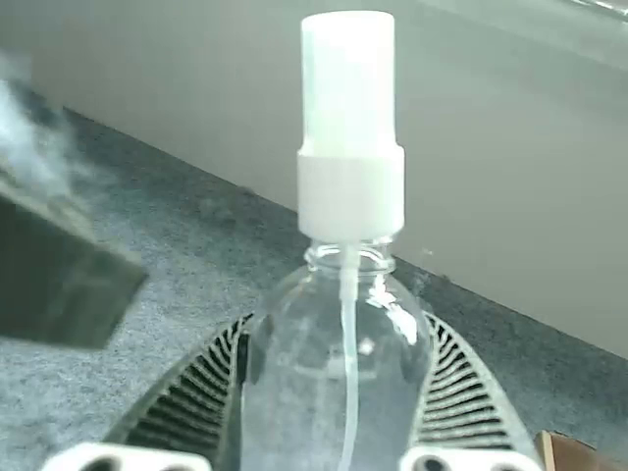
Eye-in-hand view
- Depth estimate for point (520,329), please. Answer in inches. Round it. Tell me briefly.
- In this image, the depth of point (520,329) is roughly 17 inches.
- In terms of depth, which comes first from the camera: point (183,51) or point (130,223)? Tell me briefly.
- Checking point (183,51) against point (130,223), the one with less depth is point (130,223).
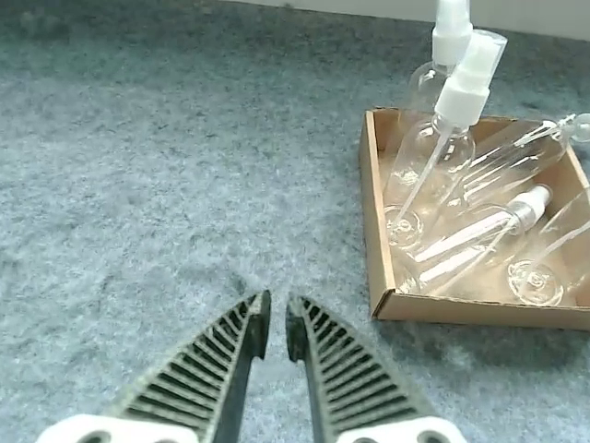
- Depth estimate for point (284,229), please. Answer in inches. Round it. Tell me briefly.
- In this image, the depth of point (284,229) is roughly 12 inches.
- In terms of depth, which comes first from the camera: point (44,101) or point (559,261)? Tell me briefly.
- Checking point (44,101) against point (559,261), the one with less depth is point (559,261).
